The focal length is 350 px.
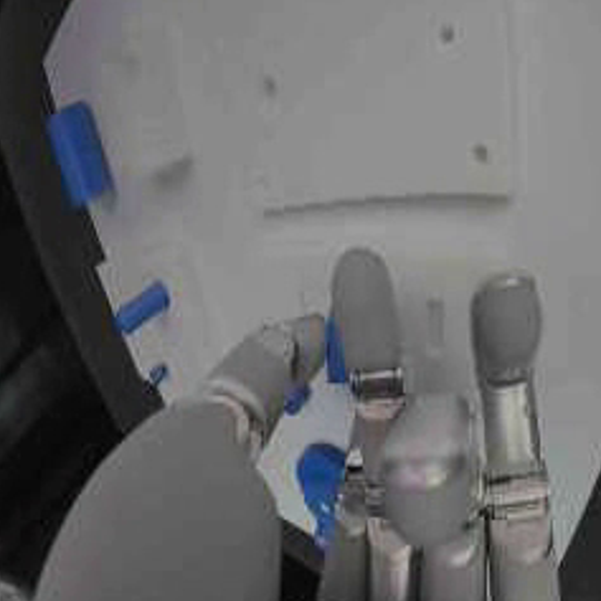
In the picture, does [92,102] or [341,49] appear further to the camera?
[92,102]

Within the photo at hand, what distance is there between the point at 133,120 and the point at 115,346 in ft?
0.926

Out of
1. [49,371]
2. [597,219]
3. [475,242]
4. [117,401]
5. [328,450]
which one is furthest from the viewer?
[49,371]

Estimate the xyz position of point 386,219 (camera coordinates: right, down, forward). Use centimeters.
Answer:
(3.1, -2.5, 12.6)

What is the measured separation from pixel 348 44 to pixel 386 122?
0.082 feet

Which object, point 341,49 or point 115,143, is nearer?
point 341,49

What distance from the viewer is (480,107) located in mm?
91

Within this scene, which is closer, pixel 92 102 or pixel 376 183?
pixel 376 183

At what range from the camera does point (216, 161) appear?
0.167m

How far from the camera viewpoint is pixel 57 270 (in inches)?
17.24

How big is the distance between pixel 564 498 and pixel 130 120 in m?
0.266

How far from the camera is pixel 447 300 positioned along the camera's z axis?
12.0cm

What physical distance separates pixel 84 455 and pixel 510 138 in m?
1.509

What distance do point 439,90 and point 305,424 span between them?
0.158 metres

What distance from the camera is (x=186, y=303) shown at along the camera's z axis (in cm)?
22.6

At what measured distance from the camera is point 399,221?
0.123 meters

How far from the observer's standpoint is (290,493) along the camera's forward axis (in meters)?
0.250

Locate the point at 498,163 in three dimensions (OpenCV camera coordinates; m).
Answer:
(0.057, -0.036, 0.093)

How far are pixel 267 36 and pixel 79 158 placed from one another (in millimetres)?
169

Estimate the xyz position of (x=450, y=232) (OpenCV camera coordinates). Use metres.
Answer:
(0.050, -0.021, 0.113)

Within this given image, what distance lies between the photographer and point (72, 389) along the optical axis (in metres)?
1.115

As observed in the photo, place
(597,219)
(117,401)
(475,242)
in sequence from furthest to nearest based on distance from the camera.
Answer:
1. (117,401)
2. (475,242)
3. (597,219)

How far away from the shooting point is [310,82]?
0.397ft
